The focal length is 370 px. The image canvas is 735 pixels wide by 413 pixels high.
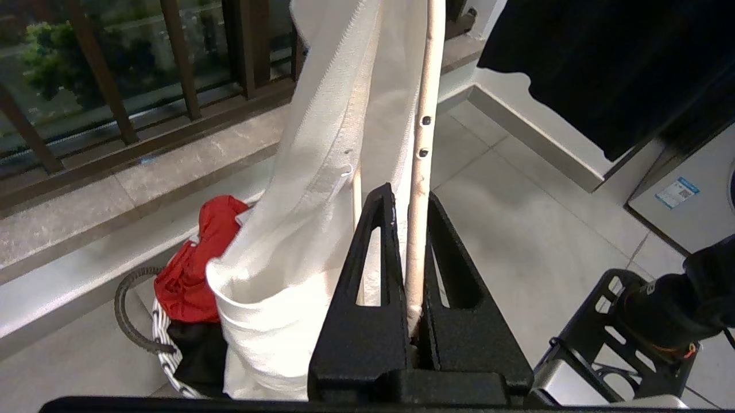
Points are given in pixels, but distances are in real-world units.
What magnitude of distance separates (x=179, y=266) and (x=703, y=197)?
4.891 feet

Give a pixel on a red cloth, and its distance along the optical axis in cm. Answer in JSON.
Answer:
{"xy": [193, 260], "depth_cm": 57.4}

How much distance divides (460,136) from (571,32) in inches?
30.00

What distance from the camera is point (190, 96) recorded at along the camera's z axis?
72.6 centimetres

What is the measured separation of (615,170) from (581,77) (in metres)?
0.84

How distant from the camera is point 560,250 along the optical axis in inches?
46.66

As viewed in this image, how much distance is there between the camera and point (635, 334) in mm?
505

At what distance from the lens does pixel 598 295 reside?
1.814ft

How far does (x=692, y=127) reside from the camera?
4.359 feet

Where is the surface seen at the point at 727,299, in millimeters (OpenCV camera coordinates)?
(397, 97, 403)

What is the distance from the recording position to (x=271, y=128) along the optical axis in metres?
0.88

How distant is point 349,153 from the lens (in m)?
0.17

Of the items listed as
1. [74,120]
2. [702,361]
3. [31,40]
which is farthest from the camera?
[702,361]

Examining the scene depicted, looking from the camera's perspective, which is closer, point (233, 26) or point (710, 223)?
point (233, 26)

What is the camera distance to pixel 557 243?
119.8cm

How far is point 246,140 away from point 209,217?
11.65 inches

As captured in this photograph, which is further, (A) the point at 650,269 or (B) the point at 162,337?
(A) the point at 650,269

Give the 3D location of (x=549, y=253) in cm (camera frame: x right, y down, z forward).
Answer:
(58.2, 13.3, 117.3)
